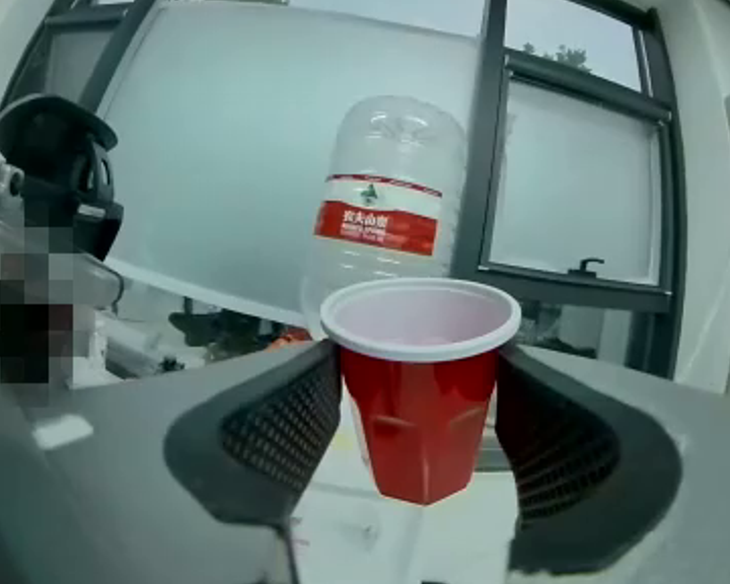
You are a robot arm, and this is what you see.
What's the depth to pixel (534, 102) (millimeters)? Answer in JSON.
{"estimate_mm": 868}

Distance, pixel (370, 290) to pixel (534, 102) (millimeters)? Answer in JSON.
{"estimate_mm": 1185}

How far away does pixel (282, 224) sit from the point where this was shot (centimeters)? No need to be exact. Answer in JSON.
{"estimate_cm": 103}

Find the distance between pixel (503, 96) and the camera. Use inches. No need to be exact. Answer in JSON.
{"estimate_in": 33}

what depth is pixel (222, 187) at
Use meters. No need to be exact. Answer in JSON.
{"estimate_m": 1.04}

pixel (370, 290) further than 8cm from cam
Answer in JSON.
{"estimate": true}

